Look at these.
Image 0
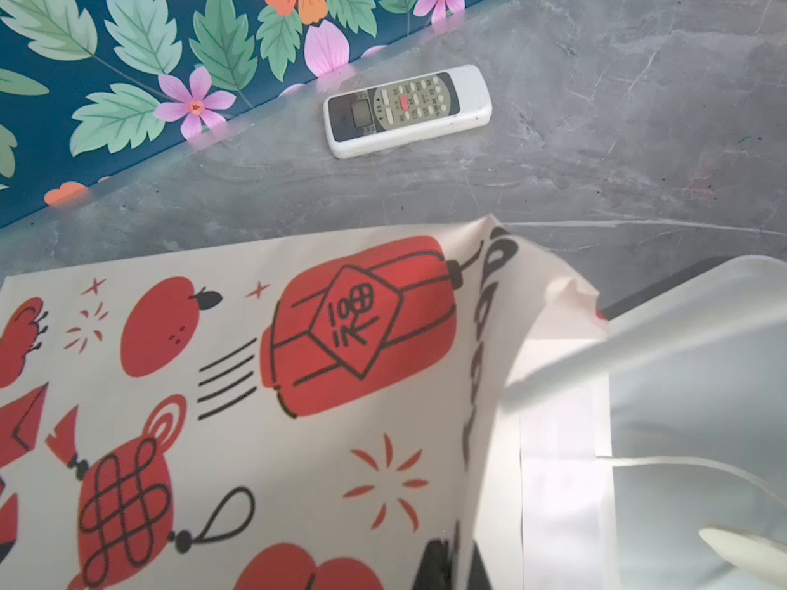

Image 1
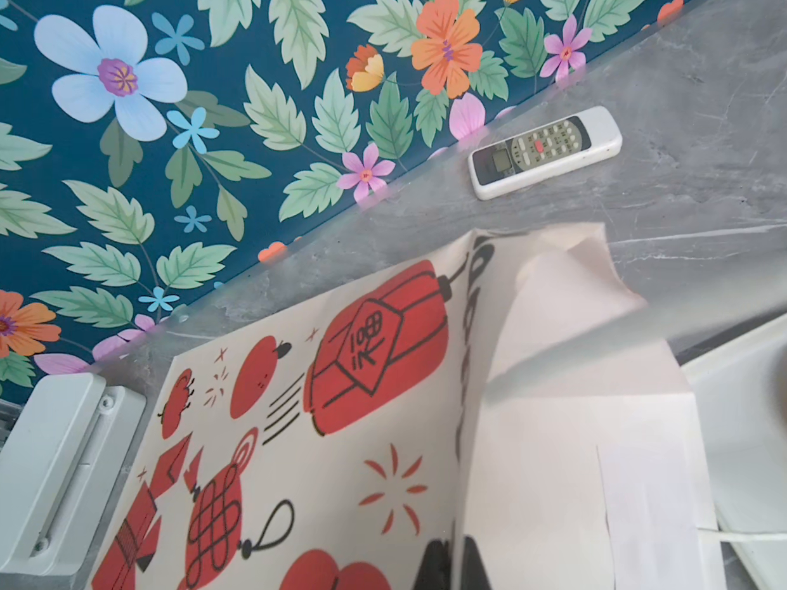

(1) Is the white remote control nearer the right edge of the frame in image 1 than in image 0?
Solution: yes
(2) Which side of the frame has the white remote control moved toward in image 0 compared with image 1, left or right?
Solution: left
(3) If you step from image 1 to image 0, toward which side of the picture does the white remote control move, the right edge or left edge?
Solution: left edge
